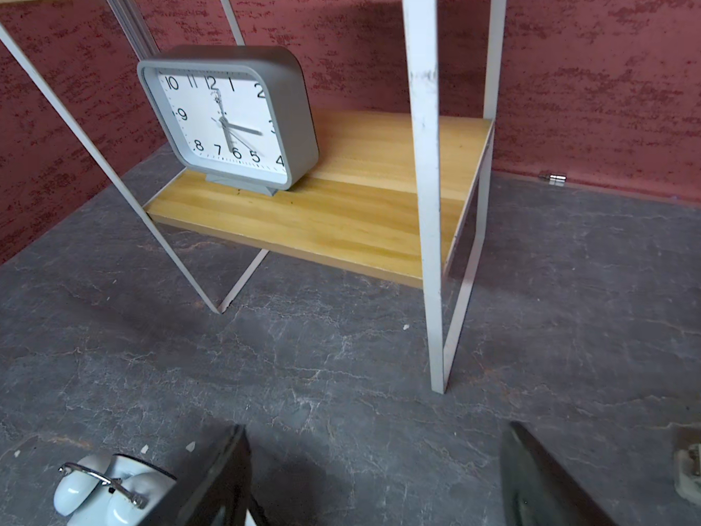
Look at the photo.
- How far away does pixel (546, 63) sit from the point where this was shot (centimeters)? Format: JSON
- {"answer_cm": 42.6}
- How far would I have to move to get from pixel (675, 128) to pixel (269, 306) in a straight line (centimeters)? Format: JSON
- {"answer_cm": 54.6}
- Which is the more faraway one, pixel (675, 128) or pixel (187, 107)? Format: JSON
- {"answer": "pixel (675, 128)"}
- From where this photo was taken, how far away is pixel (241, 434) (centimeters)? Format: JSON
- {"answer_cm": 9.2}
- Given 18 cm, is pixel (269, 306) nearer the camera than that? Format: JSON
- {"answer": false}
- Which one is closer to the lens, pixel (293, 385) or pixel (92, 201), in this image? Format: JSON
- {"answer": "pixel (293, 385)"}
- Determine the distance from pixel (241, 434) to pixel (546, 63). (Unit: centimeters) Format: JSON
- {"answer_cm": 51.5}
